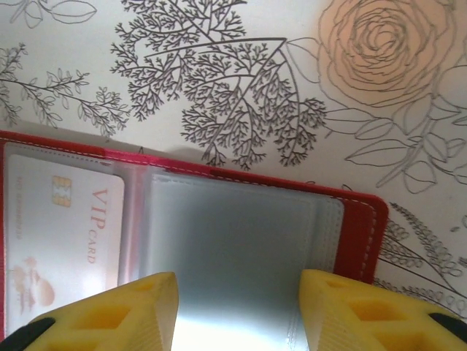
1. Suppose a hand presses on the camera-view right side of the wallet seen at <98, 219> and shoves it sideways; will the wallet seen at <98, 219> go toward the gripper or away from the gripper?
away from the gripper
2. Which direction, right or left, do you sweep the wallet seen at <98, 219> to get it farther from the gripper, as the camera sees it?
left
